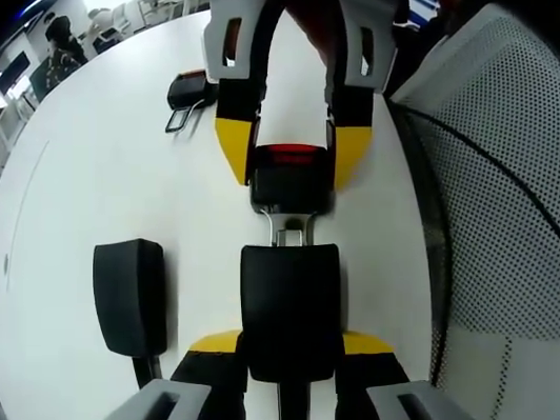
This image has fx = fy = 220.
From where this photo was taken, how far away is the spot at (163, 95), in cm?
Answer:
20.6 centimetres.
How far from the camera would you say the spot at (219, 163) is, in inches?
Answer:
6.4 inches.
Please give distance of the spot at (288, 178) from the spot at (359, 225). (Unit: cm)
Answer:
5.7 centimetres.
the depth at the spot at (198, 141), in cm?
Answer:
17.3 centimetres.
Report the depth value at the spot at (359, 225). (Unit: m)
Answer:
0.142 metres.
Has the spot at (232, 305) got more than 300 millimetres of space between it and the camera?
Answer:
No.
